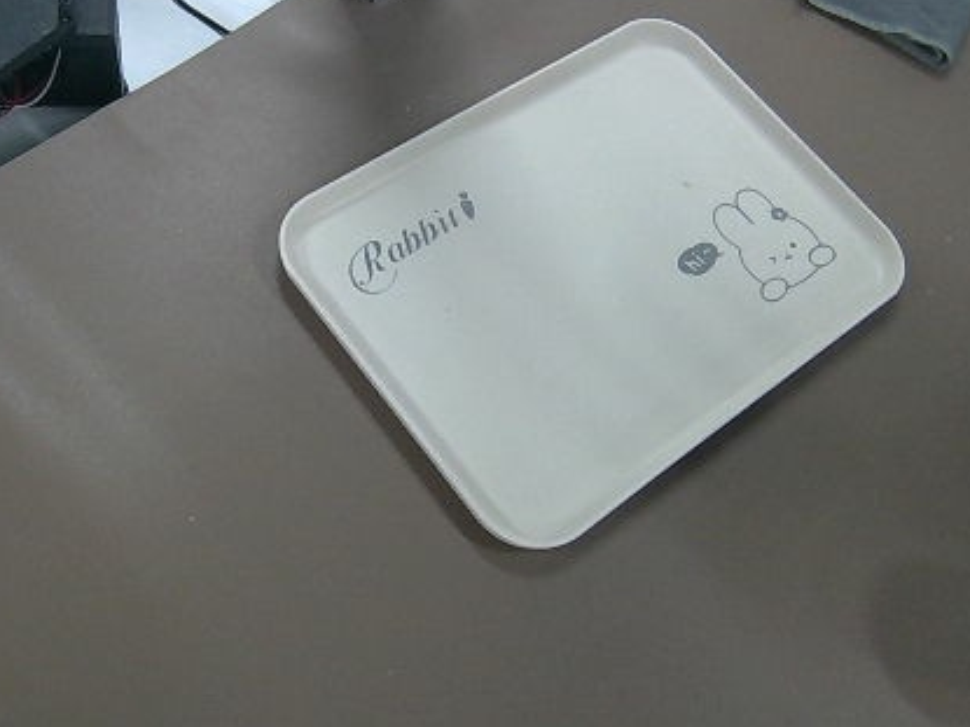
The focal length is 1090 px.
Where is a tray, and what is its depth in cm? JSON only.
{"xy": [576, 274], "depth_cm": 58.4}
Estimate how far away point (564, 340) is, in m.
0.565
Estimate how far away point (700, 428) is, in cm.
55.2
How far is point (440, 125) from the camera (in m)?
0.612
